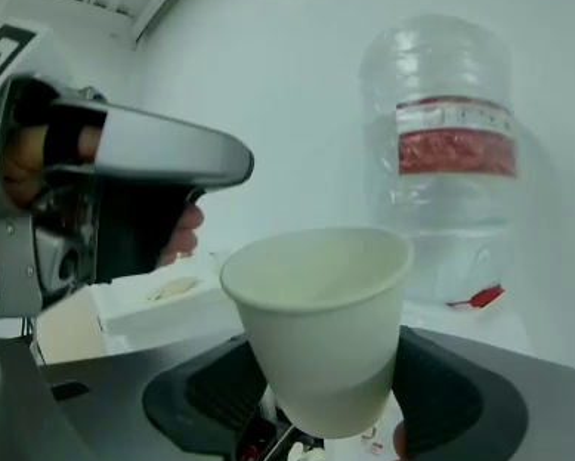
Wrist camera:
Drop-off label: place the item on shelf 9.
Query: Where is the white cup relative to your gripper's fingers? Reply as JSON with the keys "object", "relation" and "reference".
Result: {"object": "white cup", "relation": "between", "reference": "gripper fingers"}
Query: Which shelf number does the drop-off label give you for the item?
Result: The label says shelf 9.
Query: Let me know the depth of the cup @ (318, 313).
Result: 2.2 inches
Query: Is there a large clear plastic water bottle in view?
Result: Yes, a large clear water bottle stands in the background.
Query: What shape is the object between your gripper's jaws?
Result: It is a round, open-topped form that tapers toward its base.
